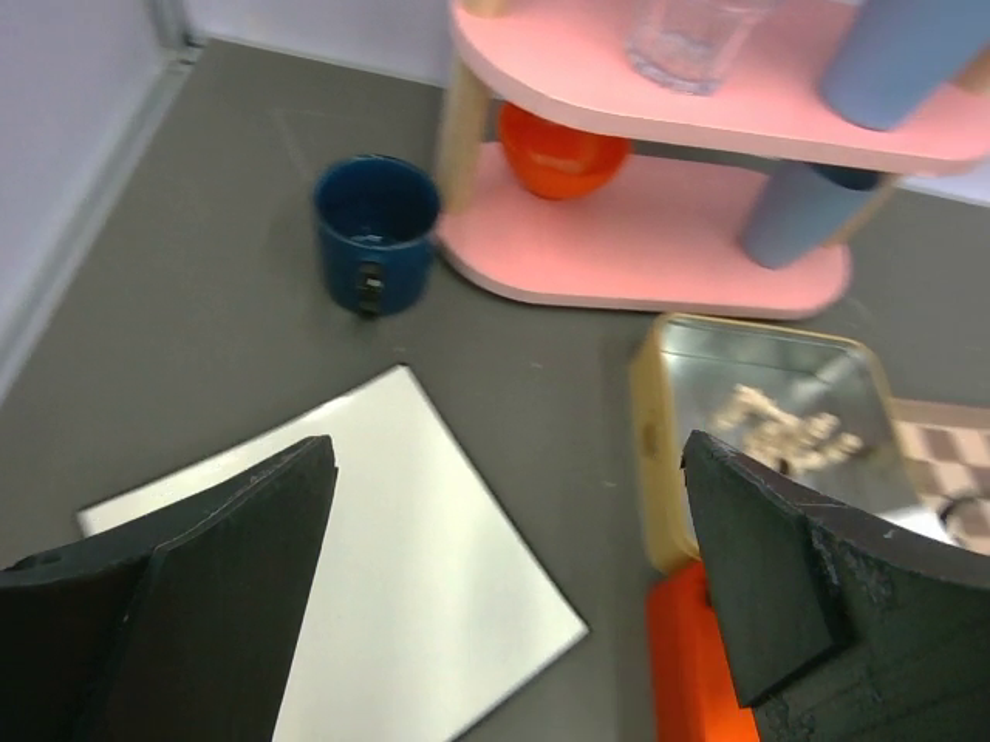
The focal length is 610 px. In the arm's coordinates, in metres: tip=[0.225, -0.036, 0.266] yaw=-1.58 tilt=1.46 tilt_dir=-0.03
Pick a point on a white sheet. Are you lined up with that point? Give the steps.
White sheet: pixel (435, 614)
Going straight down, the gripper lands at: (419, 630)
Offset right in the image ≈ 0.009 m
Offset up in the image ≈ 0.009 m
Image right, in the arm's axes = (cos(yaw), sin(yaw)) = (cos(-1.58), sin(-1.58)) = (-0.009, -1.000)
Image up, in the arm's axes = (-sin(yaw), cos(yaw)) = (1.000, -0.009)
Move = offset right · image right + offset up · image up = 0.009 · (-0.009, -1.000) + 0.009 · (1.000, -0.009) = (0.009, -0.009) m
Target = tip + move = (0.225, -0.036) + (0.009, -0.009) = (0.234, -0.045) m
Distance to move = √(0.009² + (-0.009)²) = 0.013 m
Lined up (within 0.02 m)? 0.013 < 0.02, so yes
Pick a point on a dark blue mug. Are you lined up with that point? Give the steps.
Dark blue mug: pixel (376, 201)
Going straight down, the gripper lands at: (419, 630)
Offset right in the image ≈ -0.063 m
Offset up in the image ≈ 0.290 m
Image right, in the arm's axes = (cos(yaw), sin(yaw)) = (cos(-1.58), sin(-1.58)) = (-0.009, -1.000)
Image up, in the arm's axes = (-sin(yaw), cos(yaw)) = (1.000, -0.009)
Move = offset right · image right + offset up · image up = -0.063 · (-0.009, -1.000) + 0.290 · (1.000, -0.009) = (0.291, 0.060) m
Target = tip + move = (0.225, -0.036) + (0.291, 0.060) = (0.516, 0.024) m
Distance to move = √(0.291² + 0.060²) = 0.297 m
Lined up (within 0.02 m)? 0.297 ≥ 0.02, so no
